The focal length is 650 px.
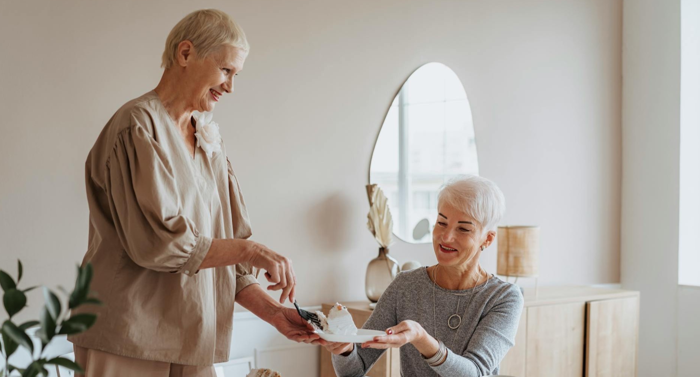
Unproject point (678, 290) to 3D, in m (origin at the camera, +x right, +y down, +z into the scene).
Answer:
(2.02, 0.63, 3.99)

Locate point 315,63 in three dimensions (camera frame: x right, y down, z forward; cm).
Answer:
(-16, -58, 300)

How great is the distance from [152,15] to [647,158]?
320 cm

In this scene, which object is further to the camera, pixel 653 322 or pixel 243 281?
pixel 653 322

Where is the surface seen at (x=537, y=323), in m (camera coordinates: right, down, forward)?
(0.92, 0.66, 3.19)

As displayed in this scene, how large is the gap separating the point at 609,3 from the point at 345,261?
104 inches

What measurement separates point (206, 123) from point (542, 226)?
9.34 ft

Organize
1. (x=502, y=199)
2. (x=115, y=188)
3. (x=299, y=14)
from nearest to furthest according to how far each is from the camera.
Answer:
(x=115, y=188) → (x=502, y=199) → (x=299, y=14)

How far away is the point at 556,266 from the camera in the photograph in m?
4.02

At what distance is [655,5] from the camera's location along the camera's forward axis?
13.7 ft

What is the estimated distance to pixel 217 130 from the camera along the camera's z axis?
163cm

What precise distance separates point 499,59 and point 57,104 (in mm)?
2412

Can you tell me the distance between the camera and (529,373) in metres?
3.17

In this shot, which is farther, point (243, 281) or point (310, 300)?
point (310, 300)

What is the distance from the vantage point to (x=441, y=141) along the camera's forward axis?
11.4 feet

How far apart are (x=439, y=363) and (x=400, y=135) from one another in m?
1.73

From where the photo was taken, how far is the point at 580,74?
4157 millimetres

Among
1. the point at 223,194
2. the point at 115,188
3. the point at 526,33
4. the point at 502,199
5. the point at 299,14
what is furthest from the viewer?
the point at 526,33

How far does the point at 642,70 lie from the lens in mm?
4236

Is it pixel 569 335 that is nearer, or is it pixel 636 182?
pixel 569 335

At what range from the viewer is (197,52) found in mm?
1547

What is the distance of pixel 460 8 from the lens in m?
3.55

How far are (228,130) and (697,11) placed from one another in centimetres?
312
